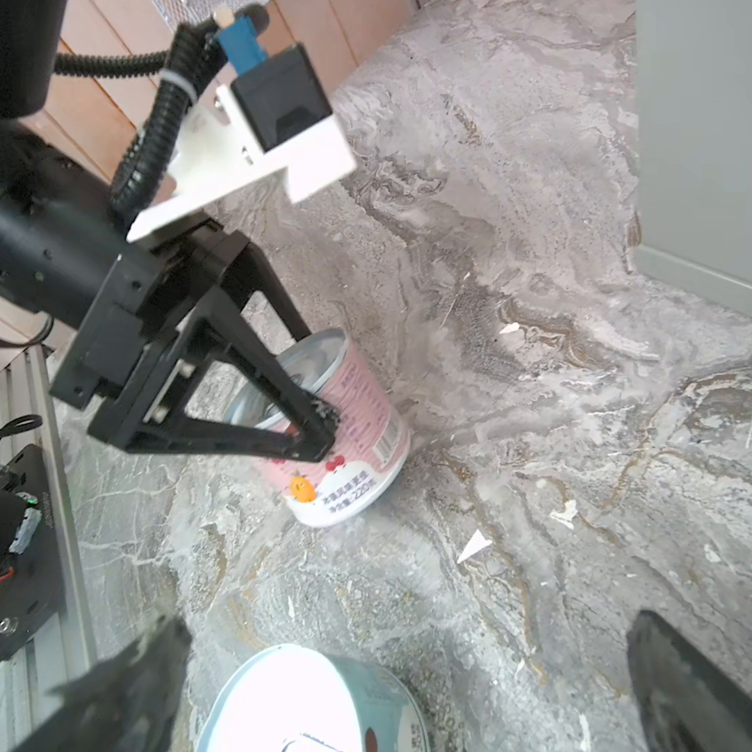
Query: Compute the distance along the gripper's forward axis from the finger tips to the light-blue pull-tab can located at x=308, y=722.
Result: Approximately 3.7 cm
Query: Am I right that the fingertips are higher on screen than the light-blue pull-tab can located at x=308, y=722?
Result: Yes
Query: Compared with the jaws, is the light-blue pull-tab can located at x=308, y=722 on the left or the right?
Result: Left
